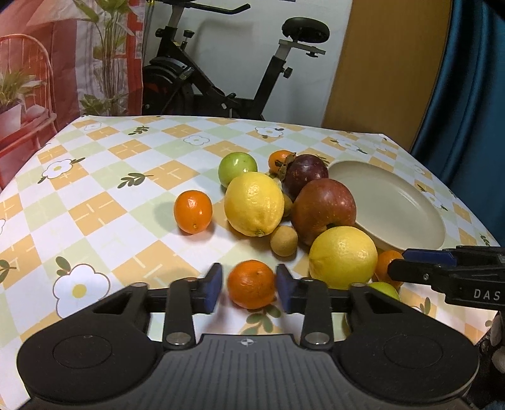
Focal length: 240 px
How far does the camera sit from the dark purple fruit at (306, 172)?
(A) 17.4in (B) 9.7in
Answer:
(B)
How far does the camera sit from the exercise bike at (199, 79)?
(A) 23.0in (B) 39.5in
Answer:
(B)
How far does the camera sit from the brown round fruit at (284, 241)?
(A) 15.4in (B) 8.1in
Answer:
(B)
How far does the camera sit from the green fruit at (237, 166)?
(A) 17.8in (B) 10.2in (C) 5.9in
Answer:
(B)
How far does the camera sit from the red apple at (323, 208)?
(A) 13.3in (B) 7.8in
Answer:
(B)
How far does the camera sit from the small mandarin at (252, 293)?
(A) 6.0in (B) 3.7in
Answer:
(A)
